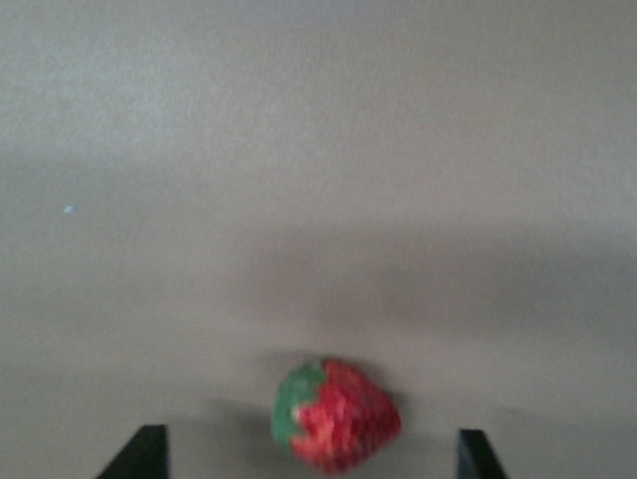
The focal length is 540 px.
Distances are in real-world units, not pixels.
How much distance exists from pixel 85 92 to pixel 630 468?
212 mm

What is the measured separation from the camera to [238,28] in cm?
16.5

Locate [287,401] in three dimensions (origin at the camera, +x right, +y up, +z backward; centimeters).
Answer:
(-0.9, -5.0, -16.5)

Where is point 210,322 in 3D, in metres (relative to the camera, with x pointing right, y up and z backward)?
(-0.035, -0.027, -0.176)

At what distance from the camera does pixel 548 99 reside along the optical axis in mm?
158

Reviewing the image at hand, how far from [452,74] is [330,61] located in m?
0.037

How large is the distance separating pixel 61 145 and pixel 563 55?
0.157 m

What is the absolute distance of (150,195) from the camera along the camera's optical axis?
0.567 ft

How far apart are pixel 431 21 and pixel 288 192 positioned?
6.7cm

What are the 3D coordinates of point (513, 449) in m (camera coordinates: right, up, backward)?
(0.064, -0.069, -0.171)

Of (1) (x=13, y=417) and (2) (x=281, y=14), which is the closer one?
(2) (x=281, y=14)

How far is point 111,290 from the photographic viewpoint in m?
0.177

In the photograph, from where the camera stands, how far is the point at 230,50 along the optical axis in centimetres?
16.6

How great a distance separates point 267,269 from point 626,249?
4.42 inches

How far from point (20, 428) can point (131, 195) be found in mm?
89

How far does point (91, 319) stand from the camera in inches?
7.05

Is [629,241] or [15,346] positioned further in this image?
[15,346]

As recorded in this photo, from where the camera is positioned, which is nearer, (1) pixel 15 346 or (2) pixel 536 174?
(2) pixel 536 174

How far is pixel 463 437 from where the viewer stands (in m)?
0.139

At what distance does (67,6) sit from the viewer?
169 mm

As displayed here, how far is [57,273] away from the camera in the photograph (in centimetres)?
17.8
